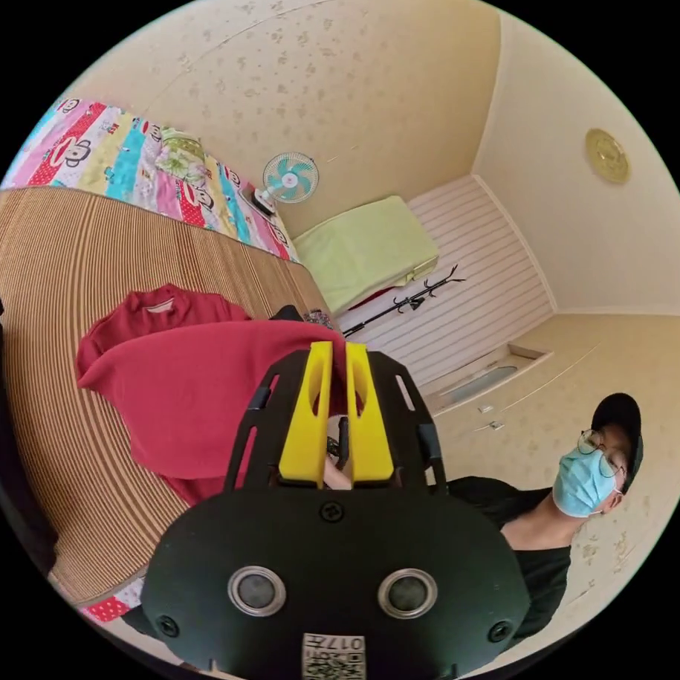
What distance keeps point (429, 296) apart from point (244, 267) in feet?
7.342

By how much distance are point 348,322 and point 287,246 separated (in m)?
1.528

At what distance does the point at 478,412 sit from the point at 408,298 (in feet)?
5.001

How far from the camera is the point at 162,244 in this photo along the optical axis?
47.1 centimetres

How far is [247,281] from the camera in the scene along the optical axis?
2.653ft

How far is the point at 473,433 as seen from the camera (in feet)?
3.862

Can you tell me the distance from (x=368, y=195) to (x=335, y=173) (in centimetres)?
59.4

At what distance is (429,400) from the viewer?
2.338 meters

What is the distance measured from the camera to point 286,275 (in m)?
1.157

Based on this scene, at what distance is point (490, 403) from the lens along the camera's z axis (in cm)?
136.6

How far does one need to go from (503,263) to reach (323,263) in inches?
89.45

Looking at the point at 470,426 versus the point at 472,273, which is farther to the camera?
the point at 472,273

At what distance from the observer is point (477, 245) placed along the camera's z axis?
2194 millimetres

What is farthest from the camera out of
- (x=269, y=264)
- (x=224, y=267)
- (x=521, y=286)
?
(x=521, y=286)

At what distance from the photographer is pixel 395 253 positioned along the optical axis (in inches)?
84.61

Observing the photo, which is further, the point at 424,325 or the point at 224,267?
the point at 424,325

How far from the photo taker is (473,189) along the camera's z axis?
6.896 feet

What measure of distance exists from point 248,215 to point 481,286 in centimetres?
259.5

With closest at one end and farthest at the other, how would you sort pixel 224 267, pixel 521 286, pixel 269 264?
pixel 224 267 → pixel 269 264 → pixel 521 286

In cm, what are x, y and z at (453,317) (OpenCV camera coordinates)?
(141.8, -28.5, 239.7)

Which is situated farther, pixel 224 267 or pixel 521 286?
pixel 521 286

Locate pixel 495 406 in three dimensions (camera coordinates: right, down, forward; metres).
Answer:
(1.175, 0.494, 1.282)

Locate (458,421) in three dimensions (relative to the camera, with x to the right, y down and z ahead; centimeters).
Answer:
(94.3, 63.9, 143.1)
